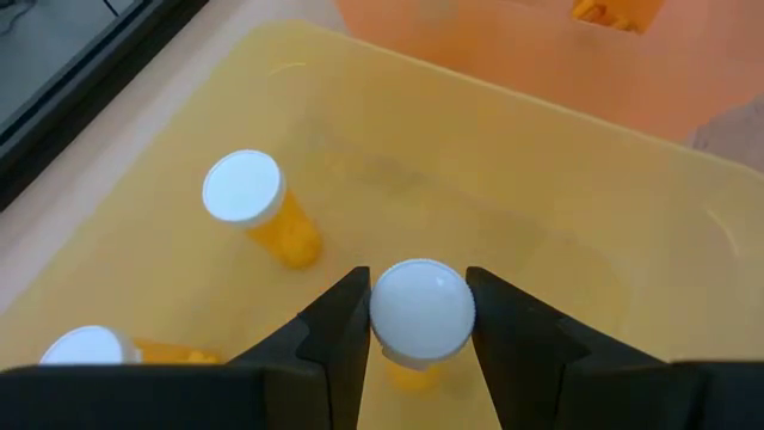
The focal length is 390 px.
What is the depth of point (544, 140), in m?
0.136
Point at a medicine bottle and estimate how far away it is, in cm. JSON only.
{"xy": [417, 346], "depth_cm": 8.9}
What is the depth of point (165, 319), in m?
0.172
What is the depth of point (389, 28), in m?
0.179
